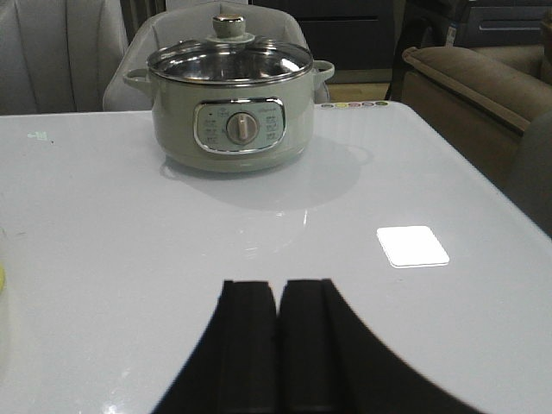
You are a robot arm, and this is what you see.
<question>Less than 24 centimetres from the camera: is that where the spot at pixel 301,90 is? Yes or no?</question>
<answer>No</answer>
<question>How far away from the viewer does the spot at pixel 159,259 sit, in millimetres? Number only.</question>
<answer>457</answer>
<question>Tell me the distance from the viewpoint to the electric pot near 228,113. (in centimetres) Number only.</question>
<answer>53.4</answer>
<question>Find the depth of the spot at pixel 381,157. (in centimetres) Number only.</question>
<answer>66.9</answer>
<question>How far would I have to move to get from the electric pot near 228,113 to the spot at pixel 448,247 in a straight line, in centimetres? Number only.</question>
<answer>30.5</answer>
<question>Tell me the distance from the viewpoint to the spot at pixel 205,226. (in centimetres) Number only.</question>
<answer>50.7</answer>
